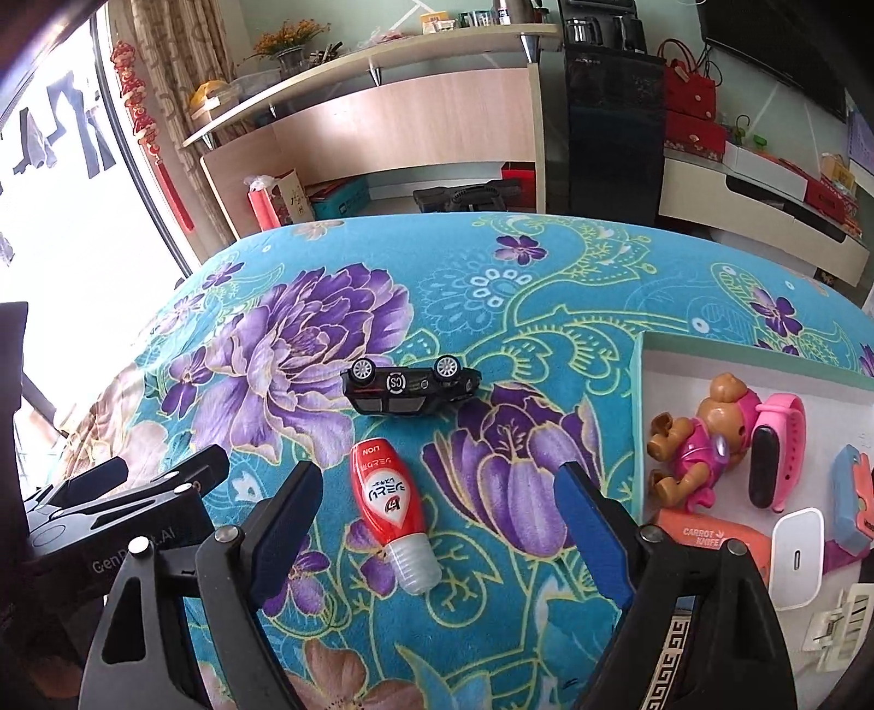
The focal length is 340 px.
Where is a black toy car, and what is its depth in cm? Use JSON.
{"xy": [375, 390], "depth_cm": 16.6}
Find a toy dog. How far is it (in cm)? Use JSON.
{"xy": [708, 444], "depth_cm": 10.8}
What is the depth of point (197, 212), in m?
1.029
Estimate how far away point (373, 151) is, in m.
1.188
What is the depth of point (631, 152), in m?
0.764
